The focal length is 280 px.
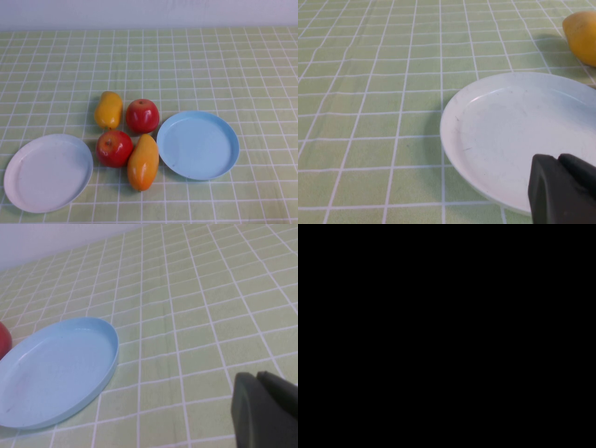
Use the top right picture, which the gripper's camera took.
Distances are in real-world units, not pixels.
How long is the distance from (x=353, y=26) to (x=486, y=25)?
23.7 centimetres

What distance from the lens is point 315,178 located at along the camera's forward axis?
0.870 ft

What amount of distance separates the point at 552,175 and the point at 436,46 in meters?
0.379

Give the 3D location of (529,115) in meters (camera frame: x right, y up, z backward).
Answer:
(0.094, 0.001, -0.312)

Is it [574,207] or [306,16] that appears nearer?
[574,207]

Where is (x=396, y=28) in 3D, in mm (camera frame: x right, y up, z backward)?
(-85, 153, -497)

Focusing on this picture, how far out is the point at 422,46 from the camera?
44.6 centimetres

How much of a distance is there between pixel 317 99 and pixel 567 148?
0.293 metres

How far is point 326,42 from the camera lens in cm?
46.7

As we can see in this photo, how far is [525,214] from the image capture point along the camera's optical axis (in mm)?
214

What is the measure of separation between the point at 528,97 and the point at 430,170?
0.151 meters

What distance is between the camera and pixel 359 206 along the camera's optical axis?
0.242 meters

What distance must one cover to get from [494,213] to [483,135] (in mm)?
85

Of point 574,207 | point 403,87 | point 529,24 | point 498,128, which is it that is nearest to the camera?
point 574,207

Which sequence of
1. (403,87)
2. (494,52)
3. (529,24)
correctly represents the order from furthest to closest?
(529,24) > (494,52) > (403,87)

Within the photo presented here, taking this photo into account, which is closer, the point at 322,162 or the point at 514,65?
the point at 322,162

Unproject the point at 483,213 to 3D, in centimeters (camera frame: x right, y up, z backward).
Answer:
(3.1, -7.9, -23.1)

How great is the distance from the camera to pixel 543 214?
0.315 feet

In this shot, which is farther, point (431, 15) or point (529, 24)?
point (431, 15)

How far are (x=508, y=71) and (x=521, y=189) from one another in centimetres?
18.8

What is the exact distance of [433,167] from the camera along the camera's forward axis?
0.878ft

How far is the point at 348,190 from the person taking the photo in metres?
0.254

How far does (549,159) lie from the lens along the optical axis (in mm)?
104
